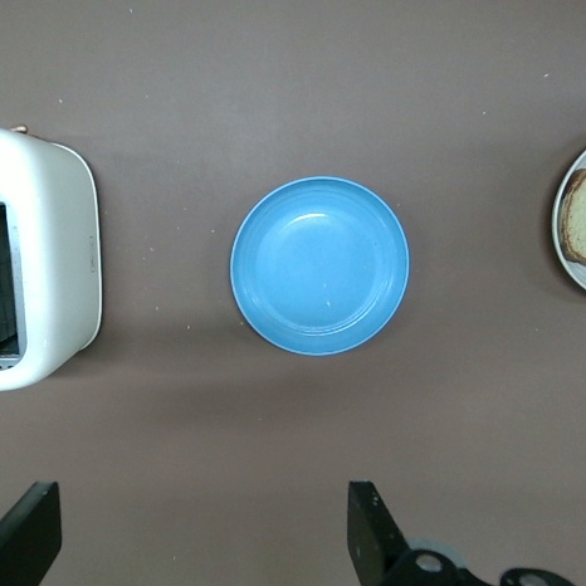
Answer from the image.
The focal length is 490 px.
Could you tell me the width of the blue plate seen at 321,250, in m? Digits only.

0.20

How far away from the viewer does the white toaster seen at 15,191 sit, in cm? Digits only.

39

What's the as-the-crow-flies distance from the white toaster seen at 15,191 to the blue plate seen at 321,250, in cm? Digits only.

32

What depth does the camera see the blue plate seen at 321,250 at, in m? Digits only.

0.55

